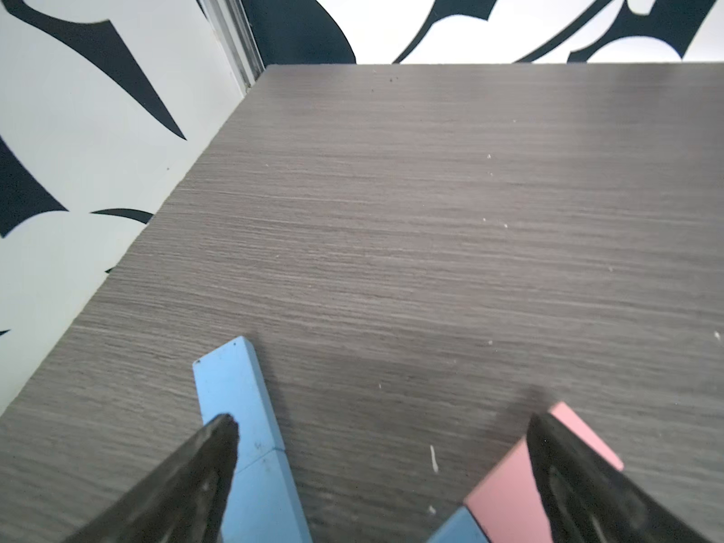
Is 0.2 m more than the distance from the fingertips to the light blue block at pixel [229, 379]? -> Yes
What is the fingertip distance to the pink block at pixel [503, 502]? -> About 7.0 cm.
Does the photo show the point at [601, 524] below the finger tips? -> Yes.
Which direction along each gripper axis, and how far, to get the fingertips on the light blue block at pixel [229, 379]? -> Left 7.5 cm; down 3.1 cm; forward 4.9 cm.
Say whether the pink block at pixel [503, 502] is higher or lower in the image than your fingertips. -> Lower.
